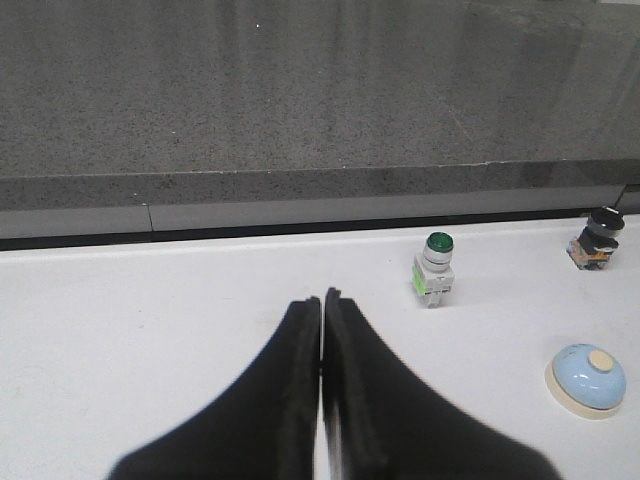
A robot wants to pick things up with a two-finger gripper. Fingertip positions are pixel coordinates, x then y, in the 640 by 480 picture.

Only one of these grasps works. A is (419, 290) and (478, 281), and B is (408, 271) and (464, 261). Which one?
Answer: B

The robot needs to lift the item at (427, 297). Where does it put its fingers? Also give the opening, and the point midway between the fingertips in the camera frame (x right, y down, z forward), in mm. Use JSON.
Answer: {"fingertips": [[410, 255], [459, 269]], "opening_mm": 48, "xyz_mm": [112, 44, 484]}

